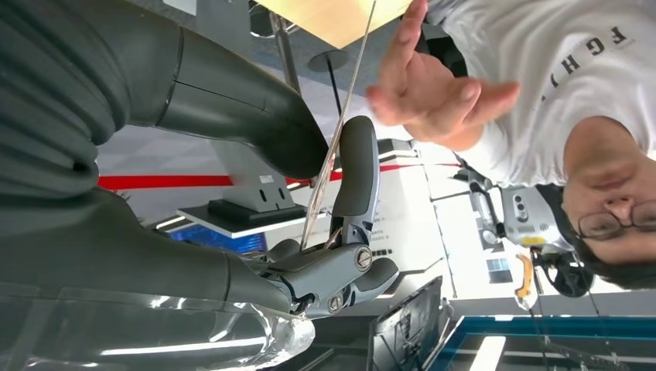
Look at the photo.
<question>Is point <371, 51> farther from the camera than point <387, 251>?</question>
<answer>No.</answer>
<question>how far point <387, 251> from point <371, 51>
In feet, please. Digits only.</question>
<answer>15</answer>
